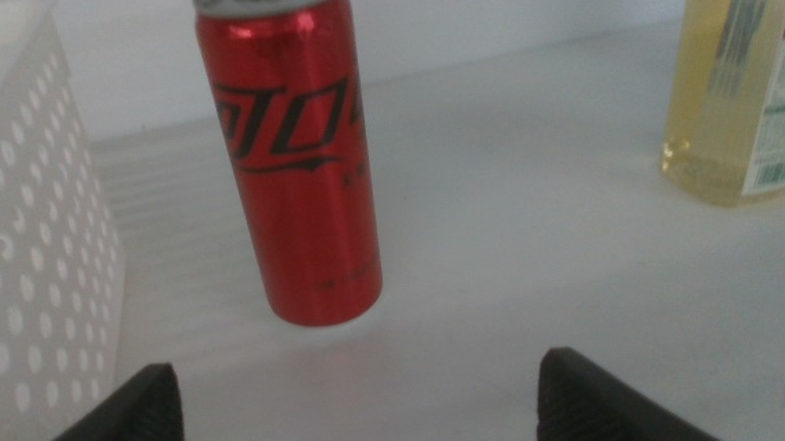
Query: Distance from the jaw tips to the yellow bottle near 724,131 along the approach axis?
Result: 20.6 centimetres
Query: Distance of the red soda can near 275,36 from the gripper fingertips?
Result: 12.3 centimetres
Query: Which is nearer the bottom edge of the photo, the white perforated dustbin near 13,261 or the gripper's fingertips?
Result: the gripper's fingertips
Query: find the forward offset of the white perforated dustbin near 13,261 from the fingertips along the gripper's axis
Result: 7.0 centimetres
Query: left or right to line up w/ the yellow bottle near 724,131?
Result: right
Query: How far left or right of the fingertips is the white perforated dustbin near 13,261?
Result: 10.0 centimetres to the left
